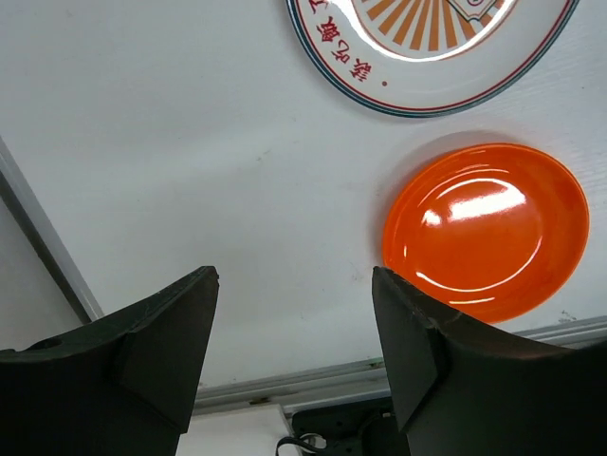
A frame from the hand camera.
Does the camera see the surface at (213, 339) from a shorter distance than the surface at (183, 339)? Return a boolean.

False

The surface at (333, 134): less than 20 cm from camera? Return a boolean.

False

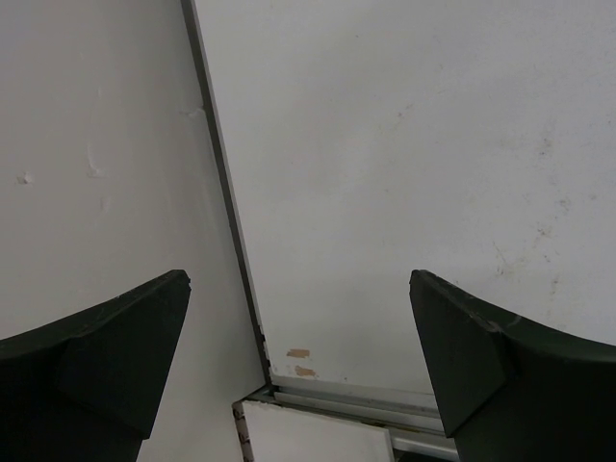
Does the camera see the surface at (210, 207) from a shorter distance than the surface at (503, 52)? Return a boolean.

False

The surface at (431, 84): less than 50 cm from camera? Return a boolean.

True

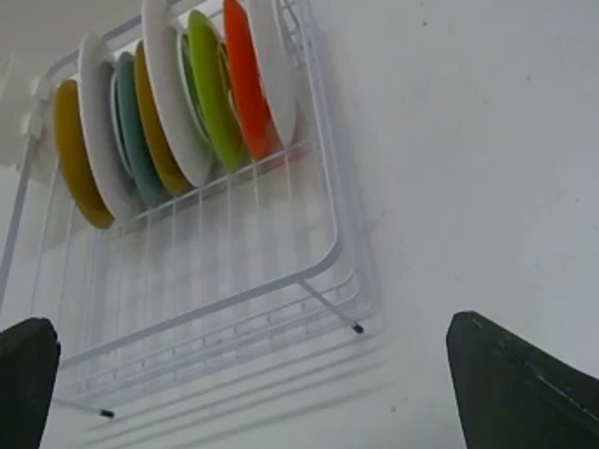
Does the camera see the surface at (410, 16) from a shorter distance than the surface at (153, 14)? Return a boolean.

False

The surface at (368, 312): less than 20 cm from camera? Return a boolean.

False

